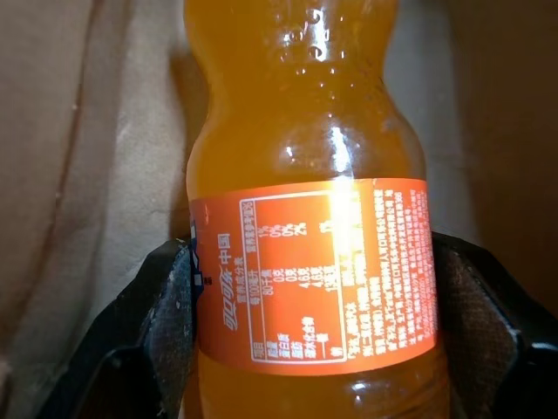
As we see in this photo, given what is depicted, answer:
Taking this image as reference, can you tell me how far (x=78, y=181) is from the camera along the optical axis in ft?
0.295

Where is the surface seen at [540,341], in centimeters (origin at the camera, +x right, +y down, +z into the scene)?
(4.4, 2.2, 5.7)

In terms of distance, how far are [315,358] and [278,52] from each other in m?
0.065

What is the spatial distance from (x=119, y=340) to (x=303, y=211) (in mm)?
40

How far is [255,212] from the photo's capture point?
0.222 ft

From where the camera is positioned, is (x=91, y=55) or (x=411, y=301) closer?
(x=411, y=301)

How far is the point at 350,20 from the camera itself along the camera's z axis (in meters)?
0.078

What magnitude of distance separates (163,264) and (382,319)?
46 mm

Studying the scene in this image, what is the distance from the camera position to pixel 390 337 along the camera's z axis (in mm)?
66

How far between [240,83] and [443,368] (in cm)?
7.9

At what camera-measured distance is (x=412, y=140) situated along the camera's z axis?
81 millimetres

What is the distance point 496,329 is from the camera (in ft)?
0.205

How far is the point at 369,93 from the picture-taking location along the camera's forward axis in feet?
0.256

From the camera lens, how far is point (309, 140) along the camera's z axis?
0.073 meters

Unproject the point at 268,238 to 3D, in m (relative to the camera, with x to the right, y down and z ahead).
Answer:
(-0.001, 0.006, 0.066)

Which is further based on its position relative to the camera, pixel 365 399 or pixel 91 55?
pixel 91 55

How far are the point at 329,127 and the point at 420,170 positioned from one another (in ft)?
0.078

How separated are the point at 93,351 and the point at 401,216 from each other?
0.203 feet

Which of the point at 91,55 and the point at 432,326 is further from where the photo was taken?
the point at 91,55

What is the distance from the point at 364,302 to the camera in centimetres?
6.5

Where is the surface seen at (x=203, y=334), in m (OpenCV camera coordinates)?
(-0.016, 0.028, 0.077)
